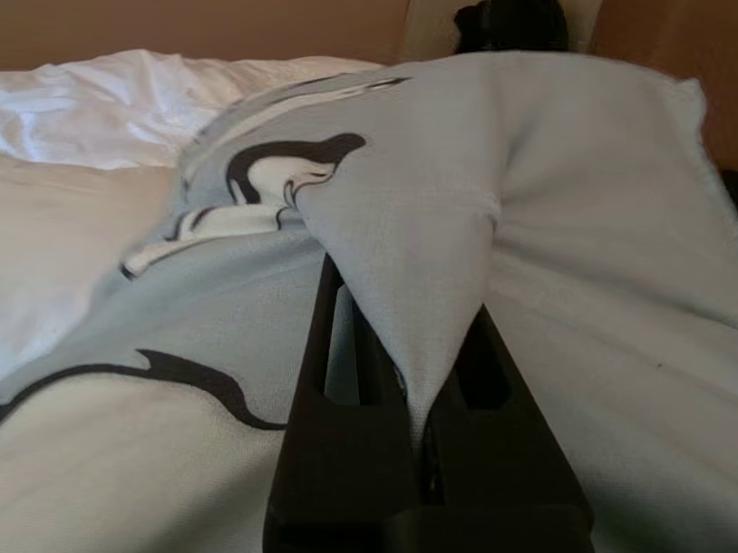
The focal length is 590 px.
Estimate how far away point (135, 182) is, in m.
0.87
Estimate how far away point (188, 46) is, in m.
2.05
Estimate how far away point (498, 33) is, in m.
1.67
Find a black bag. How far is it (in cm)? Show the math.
Location: (513, 20)
Endpoints: (459, 9), (560, 6)
Size in the image = √((560 − 459)² + (9 − 6)²) = 101 px
Actual size ≈ 28.7 cm
Distance from the camera = focal length × actual size / size in the image = 590 × 28.7 / 101 = 167.7 cm
